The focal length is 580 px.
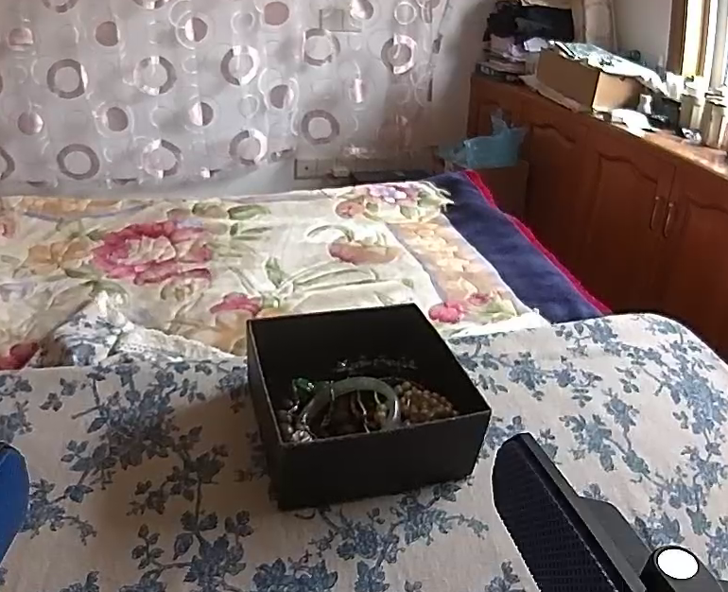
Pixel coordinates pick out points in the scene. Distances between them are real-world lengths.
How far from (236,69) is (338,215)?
3.075 ft

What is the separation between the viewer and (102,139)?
1945 mm

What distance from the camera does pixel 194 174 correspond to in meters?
2.140

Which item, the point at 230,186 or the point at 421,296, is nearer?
the point at 421,296

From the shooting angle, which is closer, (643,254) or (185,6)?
(643,254)

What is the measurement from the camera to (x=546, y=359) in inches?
18.97

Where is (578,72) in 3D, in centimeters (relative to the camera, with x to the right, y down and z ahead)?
(73.8, -72.5, 174.9)

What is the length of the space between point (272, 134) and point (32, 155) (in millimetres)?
933

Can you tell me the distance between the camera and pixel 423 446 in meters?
0.330

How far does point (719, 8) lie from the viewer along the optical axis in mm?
1640

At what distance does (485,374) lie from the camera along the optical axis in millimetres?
460

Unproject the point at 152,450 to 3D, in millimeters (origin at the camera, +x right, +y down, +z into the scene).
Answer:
(-136, 103, 356)

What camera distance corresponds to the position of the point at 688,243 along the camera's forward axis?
1.420 metres

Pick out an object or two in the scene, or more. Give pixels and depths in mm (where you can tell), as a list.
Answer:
- floral quilt (187, 252): 1220 mm
- black open box (382, 461): 326 mm
- green bangle (351, 401)

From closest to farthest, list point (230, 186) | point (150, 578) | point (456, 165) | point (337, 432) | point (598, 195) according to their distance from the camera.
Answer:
point (150, 578)
point (337, 432)
point (598, 195)
point (456, 165)
point (230, 186)

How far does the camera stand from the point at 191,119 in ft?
6.667

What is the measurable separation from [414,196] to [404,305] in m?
1.183

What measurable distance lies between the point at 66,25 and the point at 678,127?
2.130 m
